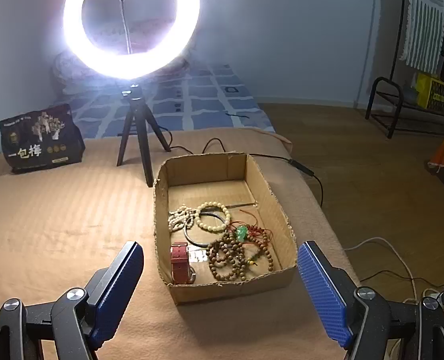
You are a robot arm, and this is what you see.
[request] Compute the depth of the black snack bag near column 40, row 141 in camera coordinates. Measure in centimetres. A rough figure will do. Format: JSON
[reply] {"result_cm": 49}
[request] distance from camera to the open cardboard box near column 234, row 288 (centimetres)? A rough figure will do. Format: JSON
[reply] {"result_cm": 26}
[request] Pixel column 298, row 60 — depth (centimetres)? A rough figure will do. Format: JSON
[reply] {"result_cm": 158}
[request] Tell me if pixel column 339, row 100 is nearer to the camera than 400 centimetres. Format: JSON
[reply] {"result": true}
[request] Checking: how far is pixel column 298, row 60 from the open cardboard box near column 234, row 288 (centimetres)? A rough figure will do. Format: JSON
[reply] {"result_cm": 174}
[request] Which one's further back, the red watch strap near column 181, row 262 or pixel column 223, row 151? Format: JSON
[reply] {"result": "pixel column 223, row 151"}
